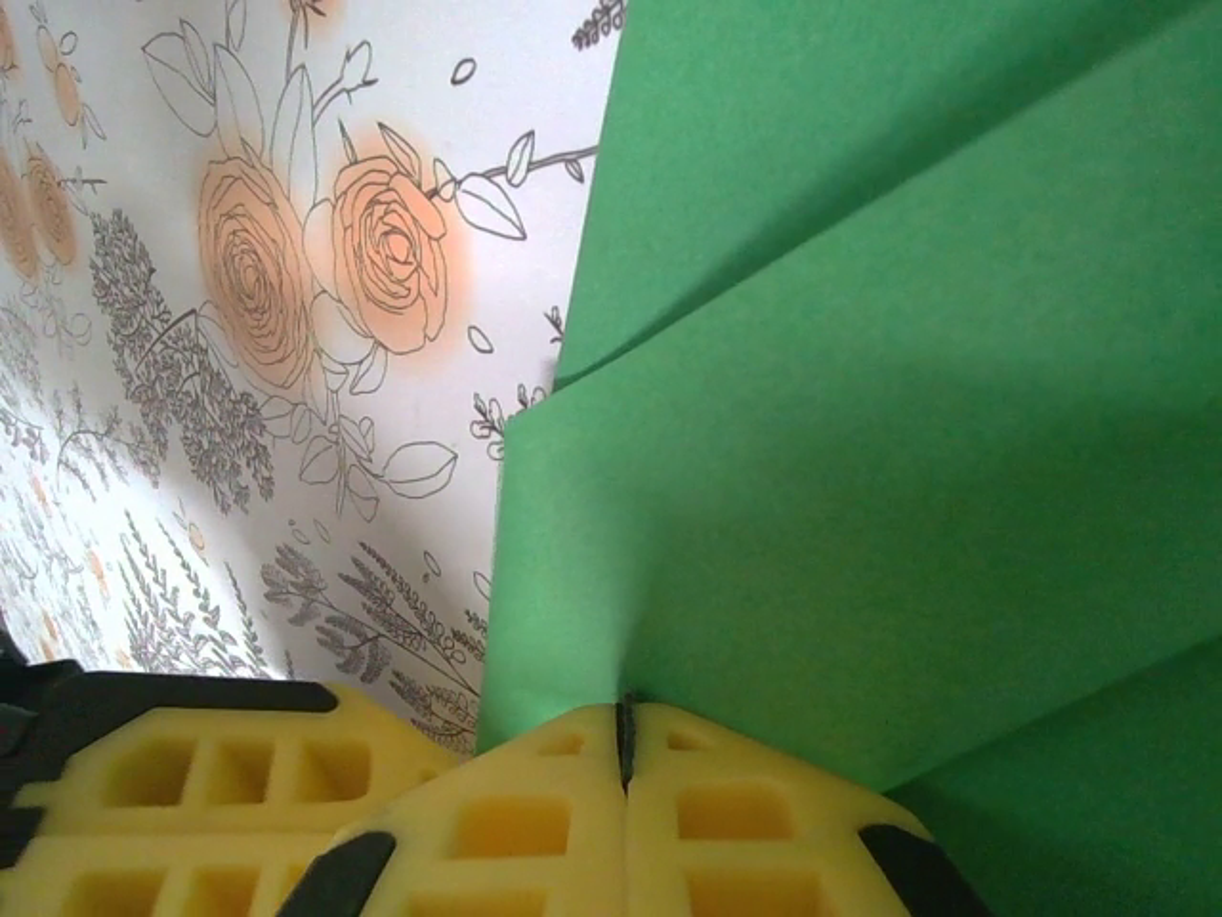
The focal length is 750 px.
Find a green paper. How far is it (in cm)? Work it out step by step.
Location: (892, 505)
Edge pixels: (783, 258), (1051, 710)
Span in the image = sqrt((1051 - 783)**2 + (710 - 258)**2) = 525 px
Real span ~ 4.2 cm
Depth = focal length * real span / span in the image = 750 * 4.2 / 525 = 6.0 cm
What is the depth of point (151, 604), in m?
0.238
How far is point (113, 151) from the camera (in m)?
0.150
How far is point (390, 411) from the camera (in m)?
0.111
